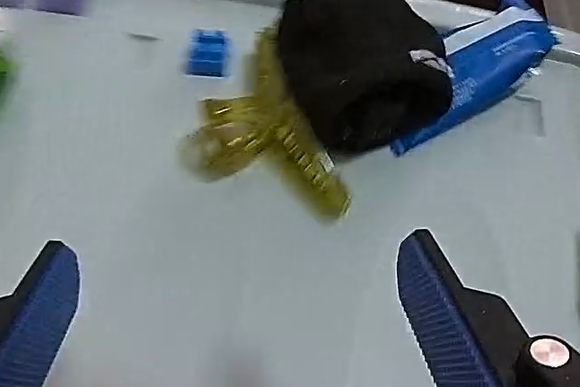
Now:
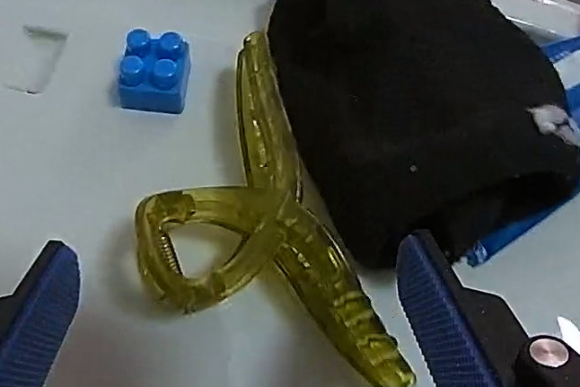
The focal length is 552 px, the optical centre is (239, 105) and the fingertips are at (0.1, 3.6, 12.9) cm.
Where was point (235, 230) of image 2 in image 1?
[251, 129]
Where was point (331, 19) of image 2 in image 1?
[308, 19]
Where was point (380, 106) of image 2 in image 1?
[332, 59]
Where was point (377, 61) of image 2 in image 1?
[333, 39]
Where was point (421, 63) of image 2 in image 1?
[354, 35]
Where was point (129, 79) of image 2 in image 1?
[195, 54]
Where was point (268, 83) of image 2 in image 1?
[274, 56]
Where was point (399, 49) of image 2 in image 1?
[346, 32]
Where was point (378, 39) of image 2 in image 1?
[335, 28]
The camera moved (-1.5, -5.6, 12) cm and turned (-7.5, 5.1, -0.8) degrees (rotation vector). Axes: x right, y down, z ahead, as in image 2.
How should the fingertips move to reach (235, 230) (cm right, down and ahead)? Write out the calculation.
Same point in image 1: (251, 129)
Lens distortion: small
With the camera's turn undone = (251, 129) rotated by (7.5, -5.1, 0.8) degrees = (202, 56)
Shift in y = 56 − 230 = -174 px
Pixels from centre = 56 − 105 = -49 px
Depth = (focal length × move down − pixels from centre × move ahead) ÷ shift = (552 × (-5.6) − (-49) × 12) ÷ (-174) = (-3091.2 − (-588)) ÷ (-174) = -2503.2 ÷ (-174) = 14.4 cm
Right of the camera = (x − centre x) × depth ÷ focal length = (235 − 239) × 14.4 ÷ 552 = -0.1 cm
Down from the camera = (y − centre y) × depth ÷ focal length = (230 − 105) × 14.4 ÷ 552 = 3.3 cm
From the fingertips = (right, down, depth) − fingertips = (-0.1, 3.3, 14.4) − (0.1, 3.6, 12.9) = (-0.2, -0.3, 1.5) cm
Between the fingers? no
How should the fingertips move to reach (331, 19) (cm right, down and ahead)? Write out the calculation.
Same point in image 1: (308, 19)
Lens distortion: small
With the camera's turn undone = (308, 19) rotated by (7.5, -5.1, 0.8) degrees = (261, -55)
Shift in y = -55 − 19 = -74 px
Pixels from centre = -55 − 105 = -160 px
Depth = (focal length × move down − pixels from centre × move ahead) ÷ shift = (552 × (-5.6) − (-160) × 12) ÷ (-74) = (-3091.2 − (-1920)) ÷ (-74) = -1171.2 ÷ (-74) = 15.8 cm
Right of the camera = (x − centre x) × depth ÷ focal length = (331 − 239) × 15.8 ÷ 552 = 2.6 cm
Down from the camera = (y − centre y) × depth ÷ focal length = (19 − 105) × 15.8 ÷ 552 = -2.5 cm
From the fingertips = (right, down, depth) − fingertips = (2.6, -2.5, 15.8) − (0.1, 3.6, 12.9) = (2.5, -6.1, 2.9) cm
Between the fingers? no
